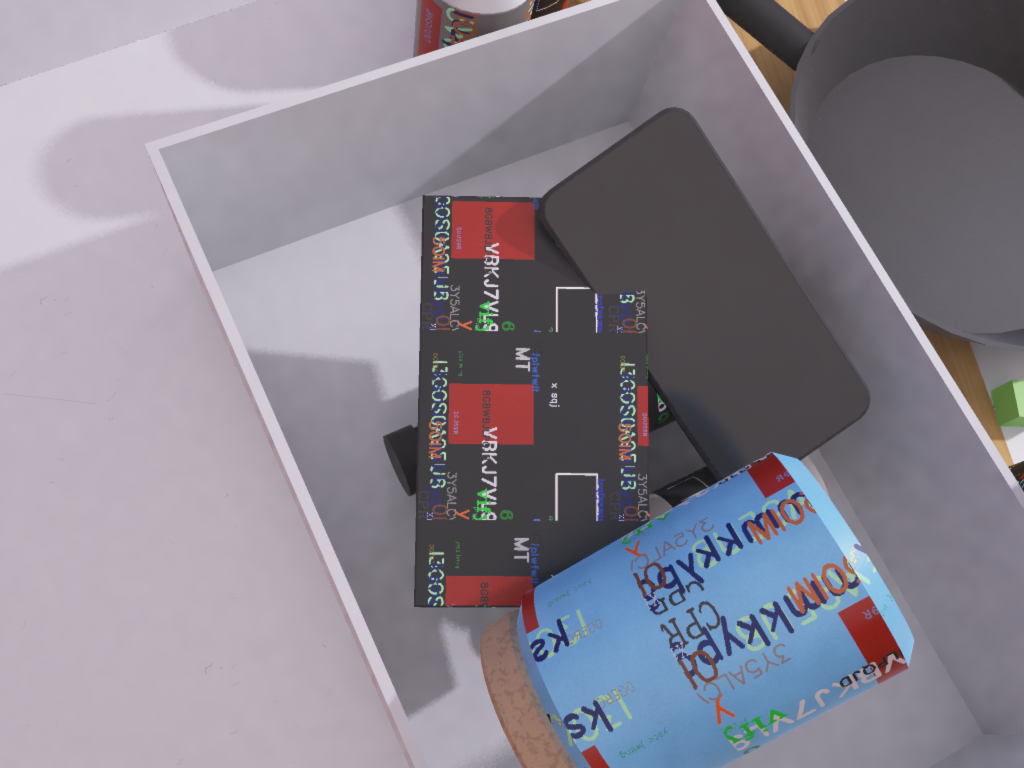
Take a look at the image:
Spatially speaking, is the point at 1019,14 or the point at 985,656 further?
the point at 1019,14

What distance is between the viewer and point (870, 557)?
494mm

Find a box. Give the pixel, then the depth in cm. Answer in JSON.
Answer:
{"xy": [520, 407], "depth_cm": 38.0}

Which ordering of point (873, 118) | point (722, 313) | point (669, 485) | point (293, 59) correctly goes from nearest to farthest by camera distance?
point (722, 313) → point (669, 485) → point (293, 59) → point (873, 118)

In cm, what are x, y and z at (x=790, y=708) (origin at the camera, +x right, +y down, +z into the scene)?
(8.5, 9.9, 29.5)

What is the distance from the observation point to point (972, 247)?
1.844 feet

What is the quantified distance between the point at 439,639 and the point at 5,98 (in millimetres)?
363

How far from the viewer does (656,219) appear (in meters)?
0.385

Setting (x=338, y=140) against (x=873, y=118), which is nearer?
(x=338, y=140)

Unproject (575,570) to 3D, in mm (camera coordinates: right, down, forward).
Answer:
(22, 63, 329)

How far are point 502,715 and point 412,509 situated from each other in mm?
175

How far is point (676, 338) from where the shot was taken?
1.284ft

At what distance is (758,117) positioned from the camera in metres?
0.444

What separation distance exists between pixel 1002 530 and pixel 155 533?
37.4 centimetres

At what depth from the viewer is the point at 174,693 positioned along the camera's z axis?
1.417 feet

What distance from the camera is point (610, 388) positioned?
1.254ft

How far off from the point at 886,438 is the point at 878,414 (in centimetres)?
1.2

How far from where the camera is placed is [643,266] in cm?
38.7
